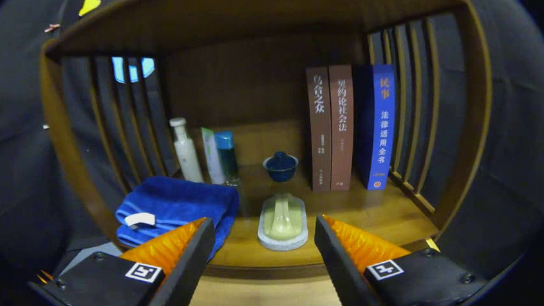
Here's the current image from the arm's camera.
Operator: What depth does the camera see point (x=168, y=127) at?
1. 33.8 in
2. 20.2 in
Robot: 2
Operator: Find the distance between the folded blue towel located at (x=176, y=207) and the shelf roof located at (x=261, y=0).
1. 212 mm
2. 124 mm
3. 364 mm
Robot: 3
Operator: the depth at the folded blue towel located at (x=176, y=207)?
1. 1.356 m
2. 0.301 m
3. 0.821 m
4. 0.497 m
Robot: 2
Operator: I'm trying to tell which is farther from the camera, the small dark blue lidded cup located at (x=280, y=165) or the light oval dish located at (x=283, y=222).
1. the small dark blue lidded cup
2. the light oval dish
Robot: 1
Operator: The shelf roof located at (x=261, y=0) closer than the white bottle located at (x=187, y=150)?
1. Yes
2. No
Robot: 1
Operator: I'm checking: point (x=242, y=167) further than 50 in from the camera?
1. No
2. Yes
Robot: 1
